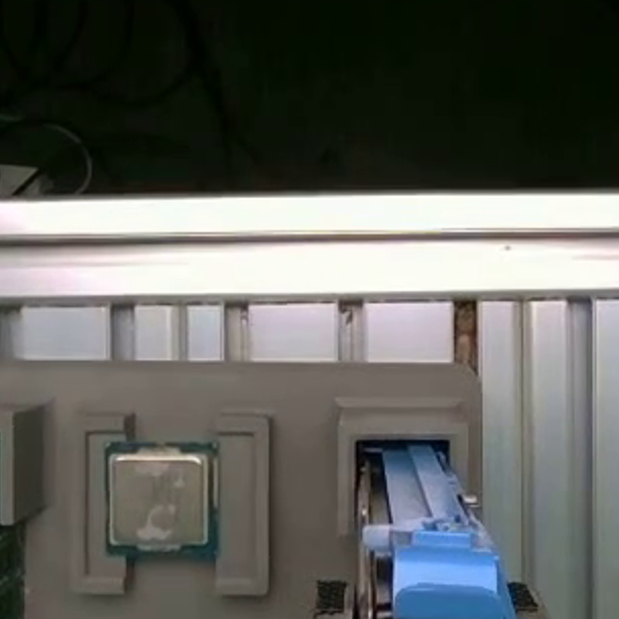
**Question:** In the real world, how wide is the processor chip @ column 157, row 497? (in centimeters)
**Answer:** 3.6 centimeters

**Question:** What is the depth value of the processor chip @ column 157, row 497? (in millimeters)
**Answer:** 260 millimeters

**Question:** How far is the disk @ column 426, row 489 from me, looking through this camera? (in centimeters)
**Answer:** 18.8 centimeters

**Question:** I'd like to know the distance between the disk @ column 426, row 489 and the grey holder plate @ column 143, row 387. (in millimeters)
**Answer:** 124 millimeters

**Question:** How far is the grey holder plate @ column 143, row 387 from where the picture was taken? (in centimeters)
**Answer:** 27.1 centimeters

